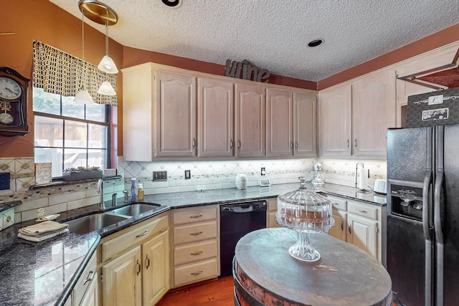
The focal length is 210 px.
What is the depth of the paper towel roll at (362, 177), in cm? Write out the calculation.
Opposite edges: (362, 167), (362, 189)
Actual size ~ 28.5 cm
Size in the image = 189 - 167 = 22 px
Depth = focal length * actual size / size in the image = 210 * 28.5 / 22 = 272.0 cm
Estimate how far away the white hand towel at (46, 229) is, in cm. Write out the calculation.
Opposite edges: (21, 234), (65, 223)
Actual size ~ 27.7 cm
Size in the image = sqrt((65 - 21)**2 + (234 - 223)**2) = 45 px
Depth = focal length * actual size / size in the image = 210 * 27.7 / 45 = 129.3 cm
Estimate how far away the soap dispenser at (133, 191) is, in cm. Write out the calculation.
Opposite edges: (133, 178), (133, 201)
Actual size ~ 25.2 cm
Size in the image = 201 - 178 = 23 px
Depth = focal length * actual size / size in the image = 210 * 25.2 / 23 = 230.1 cm
